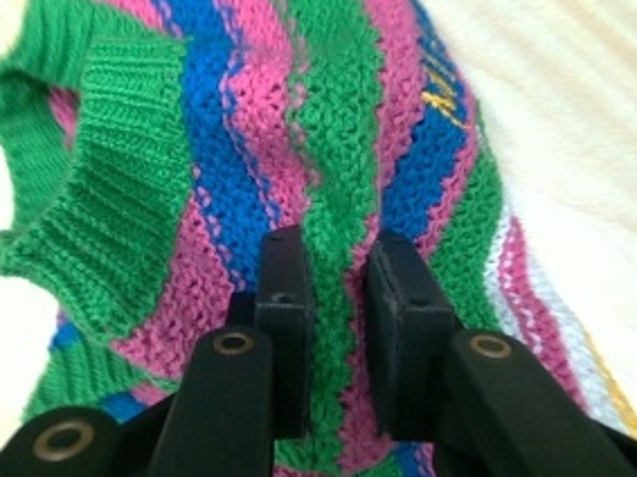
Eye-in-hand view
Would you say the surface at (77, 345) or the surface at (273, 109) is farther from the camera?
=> the surface at (77, 345)
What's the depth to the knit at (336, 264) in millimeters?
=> 93 mm
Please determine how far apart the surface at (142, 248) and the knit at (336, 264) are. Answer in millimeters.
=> 39 mm
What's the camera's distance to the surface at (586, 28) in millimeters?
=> 143 mm
